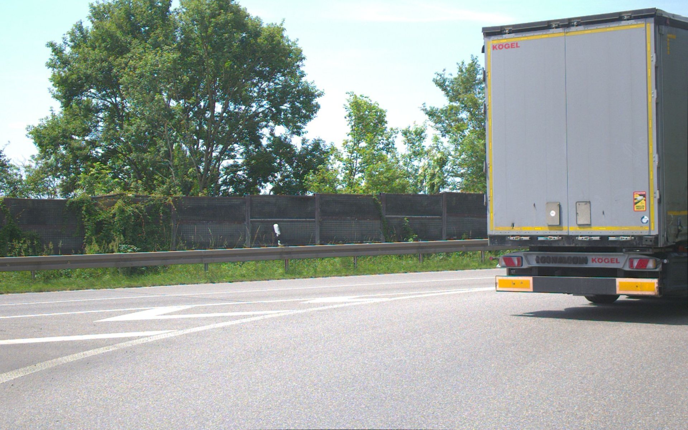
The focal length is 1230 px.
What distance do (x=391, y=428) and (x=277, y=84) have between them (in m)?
34.6

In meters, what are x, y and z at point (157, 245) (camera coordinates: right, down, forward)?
(-4.37, 0.83, 29.02)

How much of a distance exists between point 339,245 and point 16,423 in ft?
71.8

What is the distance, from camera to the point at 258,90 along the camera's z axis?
42.7 m

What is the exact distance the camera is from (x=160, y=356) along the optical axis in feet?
41.1

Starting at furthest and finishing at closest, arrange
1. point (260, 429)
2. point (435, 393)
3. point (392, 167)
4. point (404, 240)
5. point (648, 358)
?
1. point (392, 167)
2. point (404, 240)
3. point (648, 358)
4. point (435, 393)
5. point (260, 429)

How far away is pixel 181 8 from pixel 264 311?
2477 centimetres

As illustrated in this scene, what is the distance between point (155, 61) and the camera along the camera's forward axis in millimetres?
36988

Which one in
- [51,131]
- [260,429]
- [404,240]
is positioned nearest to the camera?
[260,429]

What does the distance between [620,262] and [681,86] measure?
2.33 meters

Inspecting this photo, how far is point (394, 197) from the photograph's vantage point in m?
32.8

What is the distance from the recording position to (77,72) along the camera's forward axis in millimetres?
41436

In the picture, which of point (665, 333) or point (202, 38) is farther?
point (202, 38)

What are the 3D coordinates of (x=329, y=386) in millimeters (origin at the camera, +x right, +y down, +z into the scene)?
(-105, 1458, 10235)

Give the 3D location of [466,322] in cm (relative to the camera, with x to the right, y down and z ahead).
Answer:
(165, 148, 1626)

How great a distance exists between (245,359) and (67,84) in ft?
103

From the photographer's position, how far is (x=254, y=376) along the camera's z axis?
1091 cm

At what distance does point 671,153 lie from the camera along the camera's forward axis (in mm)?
15201

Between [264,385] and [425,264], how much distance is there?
21381mm

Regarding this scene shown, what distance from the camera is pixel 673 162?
1523 centimetres

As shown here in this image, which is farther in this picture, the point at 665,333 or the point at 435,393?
the point at 665,333

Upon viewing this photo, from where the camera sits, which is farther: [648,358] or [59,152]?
[59,152]

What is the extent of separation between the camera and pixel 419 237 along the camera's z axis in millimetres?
33024
